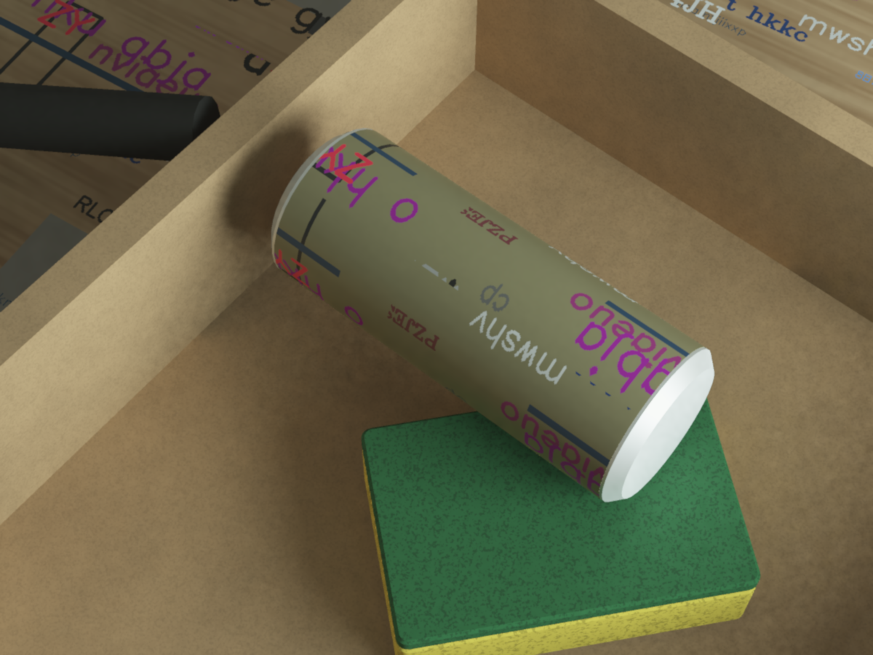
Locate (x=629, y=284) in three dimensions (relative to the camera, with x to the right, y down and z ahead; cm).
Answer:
(6.7, -1.5, 54.5)

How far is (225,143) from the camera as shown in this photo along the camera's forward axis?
48.6 centimetres

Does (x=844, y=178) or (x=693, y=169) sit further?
(x=693, y=169)

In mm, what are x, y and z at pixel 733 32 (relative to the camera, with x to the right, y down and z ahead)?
(115, -114, 607)

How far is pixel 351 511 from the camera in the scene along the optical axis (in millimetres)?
502

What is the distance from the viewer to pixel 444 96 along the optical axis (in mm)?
585

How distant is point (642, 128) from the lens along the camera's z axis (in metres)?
0.548

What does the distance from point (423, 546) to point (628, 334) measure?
8.8 cm

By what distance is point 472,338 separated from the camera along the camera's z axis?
0.447 meters

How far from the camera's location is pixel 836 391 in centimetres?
52.4

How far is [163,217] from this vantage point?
47.2cm

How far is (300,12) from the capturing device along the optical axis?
61.2 centimetres

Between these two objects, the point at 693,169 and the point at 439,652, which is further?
the point at 693,169

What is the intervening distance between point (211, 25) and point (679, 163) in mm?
191

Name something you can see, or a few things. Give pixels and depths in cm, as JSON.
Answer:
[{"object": "sponge", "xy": [547, 542], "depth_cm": 46.3}]

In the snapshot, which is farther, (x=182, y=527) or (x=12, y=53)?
(x=12, y=53)

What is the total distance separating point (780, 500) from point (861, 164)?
11.0 centimetres

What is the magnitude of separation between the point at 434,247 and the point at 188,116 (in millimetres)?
96
